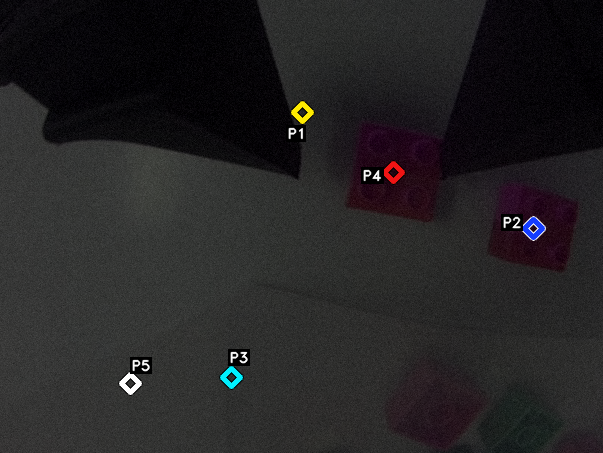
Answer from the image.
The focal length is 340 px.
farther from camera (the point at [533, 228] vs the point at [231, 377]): the point at [231, 377]
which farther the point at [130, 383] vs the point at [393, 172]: the point at [130, 383]
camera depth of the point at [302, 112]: 0.134 meters
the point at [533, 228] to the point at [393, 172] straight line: 0.060 meters
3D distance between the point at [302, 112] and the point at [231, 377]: 0.124 meters
